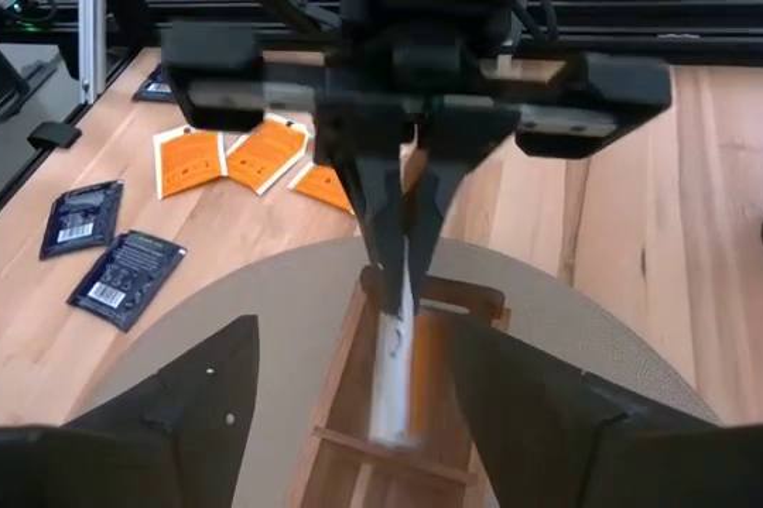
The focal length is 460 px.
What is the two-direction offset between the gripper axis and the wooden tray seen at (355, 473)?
10 millimetres right and 127 millimetres down
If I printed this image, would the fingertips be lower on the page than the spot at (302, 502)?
No
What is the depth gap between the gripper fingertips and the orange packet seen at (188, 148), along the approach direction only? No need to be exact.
332 millimetres
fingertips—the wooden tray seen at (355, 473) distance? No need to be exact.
151 millimetres
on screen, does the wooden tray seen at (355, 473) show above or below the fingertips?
Below
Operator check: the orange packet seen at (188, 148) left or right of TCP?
Left
